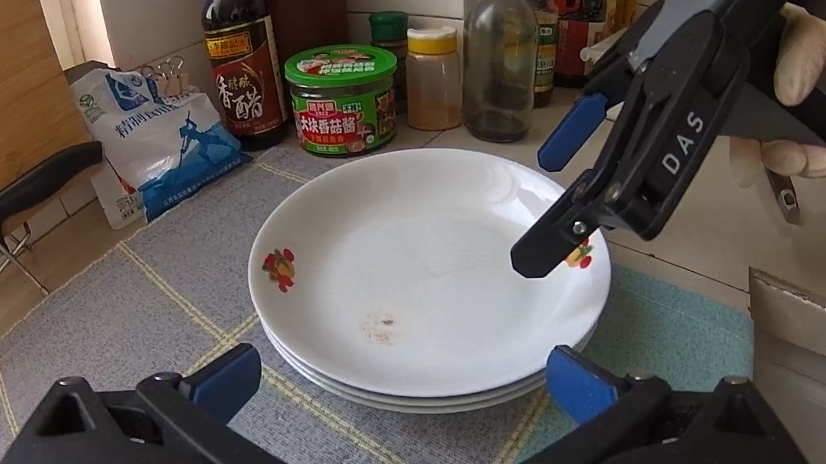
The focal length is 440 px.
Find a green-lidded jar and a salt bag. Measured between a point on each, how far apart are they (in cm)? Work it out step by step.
Green-lidded jar: pixel (340, 102), depth ≈ 35.6 cm
Salt bag: pixel (173, 138), depth ≈ 33.4 cm
Difference in the image plane ≈ 14.7 cm
Depth difference = 35.6 − 33.4 = 2.2 cm
Distance = √(difference in the image plane² + depth difference²) = √(14.7² + 2.2²) = 14.9 cm
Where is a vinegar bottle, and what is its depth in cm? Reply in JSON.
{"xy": [237, 42], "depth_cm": 34.6}
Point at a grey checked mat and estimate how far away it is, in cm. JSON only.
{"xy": [115, 321], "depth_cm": 24.3}
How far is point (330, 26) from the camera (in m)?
0.43
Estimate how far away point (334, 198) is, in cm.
26.9
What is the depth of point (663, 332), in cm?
21.5
